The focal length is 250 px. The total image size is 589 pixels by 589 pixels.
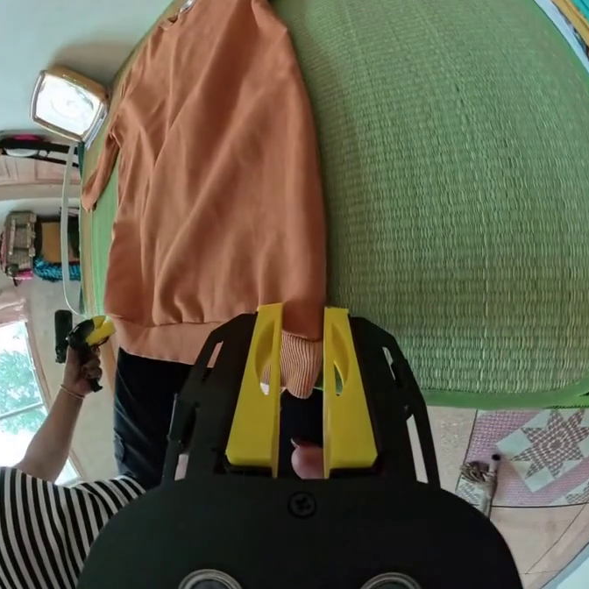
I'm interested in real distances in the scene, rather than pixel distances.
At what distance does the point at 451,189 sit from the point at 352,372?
14.7 centimetres

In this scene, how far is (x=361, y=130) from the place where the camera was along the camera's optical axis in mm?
173

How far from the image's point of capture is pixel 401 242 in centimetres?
16.6

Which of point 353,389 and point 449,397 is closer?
point 353,389

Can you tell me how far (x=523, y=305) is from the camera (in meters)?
0.119

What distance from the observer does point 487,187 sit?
0.126 m

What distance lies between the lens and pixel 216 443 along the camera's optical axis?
5.9cm

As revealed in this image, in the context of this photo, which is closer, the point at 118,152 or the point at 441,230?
the point at 441,230

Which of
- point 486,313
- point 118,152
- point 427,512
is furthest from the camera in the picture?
point 118,152

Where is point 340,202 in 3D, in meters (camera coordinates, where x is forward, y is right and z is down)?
(0.190, 0.037, -0.075)

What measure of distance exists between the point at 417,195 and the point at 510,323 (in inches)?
4.35

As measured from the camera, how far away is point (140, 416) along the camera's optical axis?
41.5cm

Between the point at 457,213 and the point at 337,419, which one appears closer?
the point at 337,419

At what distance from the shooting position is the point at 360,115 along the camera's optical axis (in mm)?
172

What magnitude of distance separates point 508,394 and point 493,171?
0.157 metres

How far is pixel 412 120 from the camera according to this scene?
0.488 ft

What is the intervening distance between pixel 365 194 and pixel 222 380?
6.54 inches

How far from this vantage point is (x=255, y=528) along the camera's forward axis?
3.6 cm

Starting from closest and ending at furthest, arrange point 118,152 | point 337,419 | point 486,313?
point 337,419
point 486,313
point 118,152

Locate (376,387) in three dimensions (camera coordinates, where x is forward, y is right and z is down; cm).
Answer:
(7.5, 2.7, 3.1)

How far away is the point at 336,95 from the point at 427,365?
240 millimetres

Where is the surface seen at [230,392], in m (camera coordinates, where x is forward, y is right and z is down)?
(0.074, -0.021, 0.031)

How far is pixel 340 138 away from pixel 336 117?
0.023m
